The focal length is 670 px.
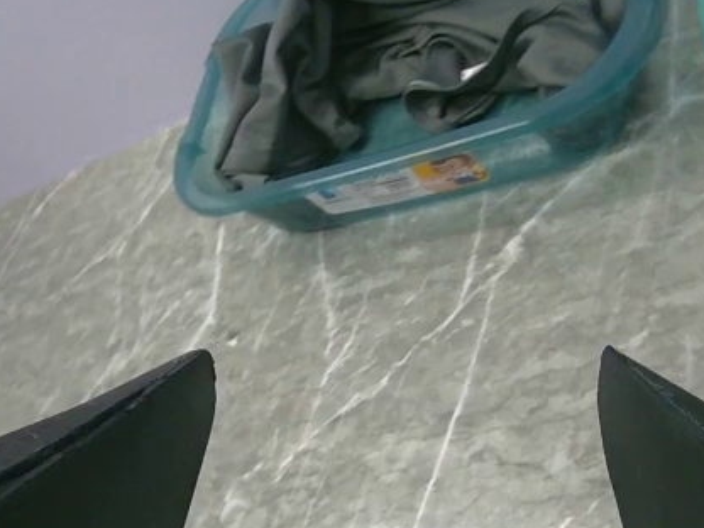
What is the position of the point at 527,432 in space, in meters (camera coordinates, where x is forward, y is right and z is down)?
(0.354, 0.096, 0.092)

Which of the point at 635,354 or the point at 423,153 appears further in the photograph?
the point at 423,153

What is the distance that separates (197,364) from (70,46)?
2.083 ft

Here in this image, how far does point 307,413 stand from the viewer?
45.1cm

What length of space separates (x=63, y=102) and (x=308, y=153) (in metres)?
0.357

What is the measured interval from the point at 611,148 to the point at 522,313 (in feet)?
0.400

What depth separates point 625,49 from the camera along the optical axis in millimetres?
334

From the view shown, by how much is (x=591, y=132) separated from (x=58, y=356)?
1.738ft

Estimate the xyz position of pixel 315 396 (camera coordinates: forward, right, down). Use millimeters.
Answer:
(453, -24, 90)

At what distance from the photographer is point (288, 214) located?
1.648ft

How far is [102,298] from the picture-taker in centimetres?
66.6

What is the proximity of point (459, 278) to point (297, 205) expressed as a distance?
5.08 inches

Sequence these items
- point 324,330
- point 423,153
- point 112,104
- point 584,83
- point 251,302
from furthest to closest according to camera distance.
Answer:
point 112,104, point 251,302, point 324,330, point 423,153, point 584,83

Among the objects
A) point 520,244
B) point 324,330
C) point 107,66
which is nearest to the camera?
point 520,244

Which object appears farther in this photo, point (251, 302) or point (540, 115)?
point (251, 302)

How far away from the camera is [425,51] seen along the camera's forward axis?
1.672 feet

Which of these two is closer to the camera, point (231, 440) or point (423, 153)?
point (423, 153)

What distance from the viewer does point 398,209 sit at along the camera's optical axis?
18.74 inches

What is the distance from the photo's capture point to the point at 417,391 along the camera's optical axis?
0.408m

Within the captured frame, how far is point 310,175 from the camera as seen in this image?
0.434 metres

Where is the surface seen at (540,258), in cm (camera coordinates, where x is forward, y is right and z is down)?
(40.1, 11.6, -0.4)

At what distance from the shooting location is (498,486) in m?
0.349

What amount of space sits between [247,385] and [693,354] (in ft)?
1.009
